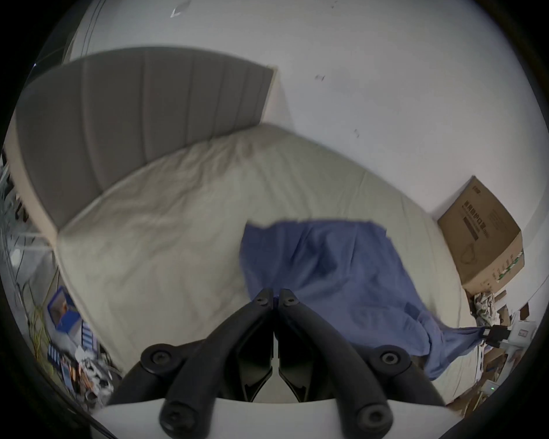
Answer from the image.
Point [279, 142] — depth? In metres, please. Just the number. 0.722
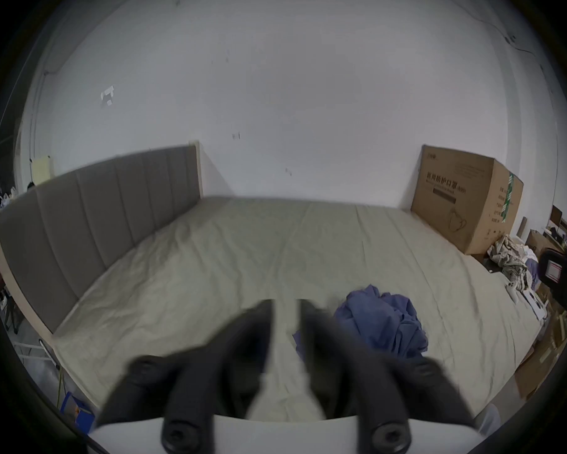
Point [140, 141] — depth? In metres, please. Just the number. 0.962
